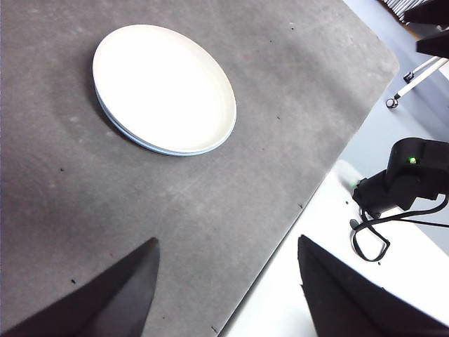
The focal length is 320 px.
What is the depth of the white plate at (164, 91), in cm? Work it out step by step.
Real size ~ 20.7 cm
Edge pixels: (97, 47), (229, 134)
Apparent size = sqrt((229 - 97)**2 + (134 - 47)**2) = 158 px
Depth = focal length * real size / apparent size = 320 * 20.7 / 158 = 41.9 cm
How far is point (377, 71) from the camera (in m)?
0.779
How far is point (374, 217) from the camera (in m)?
0.535
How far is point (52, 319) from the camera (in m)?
0.071
